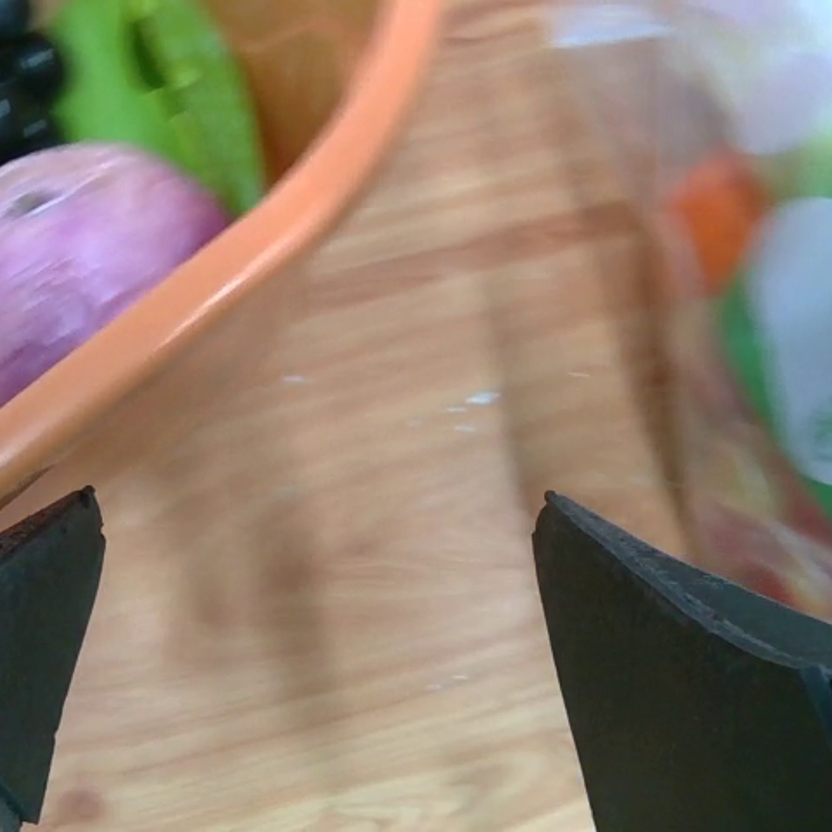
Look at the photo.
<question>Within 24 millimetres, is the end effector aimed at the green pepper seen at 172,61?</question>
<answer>No.</answer>
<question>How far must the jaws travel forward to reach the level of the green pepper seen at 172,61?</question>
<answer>12.4 centimetres.</answer>
